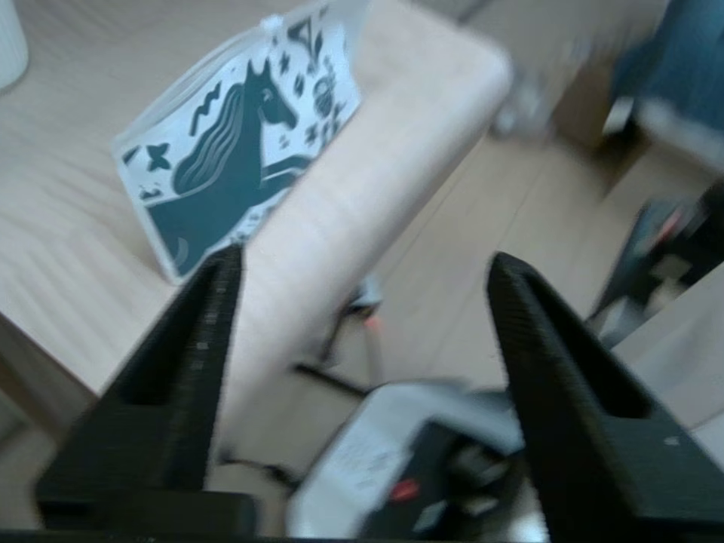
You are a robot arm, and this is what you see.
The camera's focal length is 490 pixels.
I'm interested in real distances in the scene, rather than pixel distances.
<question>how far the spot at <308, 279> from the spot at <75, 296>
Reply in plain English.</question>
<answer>The direct distance between the spot at <308, 279> and the spot at <75, 296> works out to 0.126 m.</answer>
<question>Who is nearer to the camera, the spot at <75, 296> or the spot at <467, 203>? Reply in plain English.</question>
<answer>Comparing the spot at <75, 296> and the spot at <467, 203>, the smaller distance from the camera belongs to the spot at <75, 296>.</answer>
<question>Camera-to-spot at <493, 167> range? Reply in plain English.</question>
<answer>From the look of it, the spot at <493, 167> is 1.627 m from the camera.</answer>
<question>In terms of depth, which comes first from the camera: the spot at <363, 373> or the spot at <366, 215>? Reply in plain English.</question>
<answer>Of the two, the spot at <363, 373> and the spot at <366, 215>, the one nearest the camera is the spot at <366, 215>.</answer>
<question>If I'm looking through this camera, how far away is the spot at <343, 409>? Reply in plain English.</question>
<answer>In this image, the depth of the spot at <343, 409> is roughly 1.046 m.</answer>
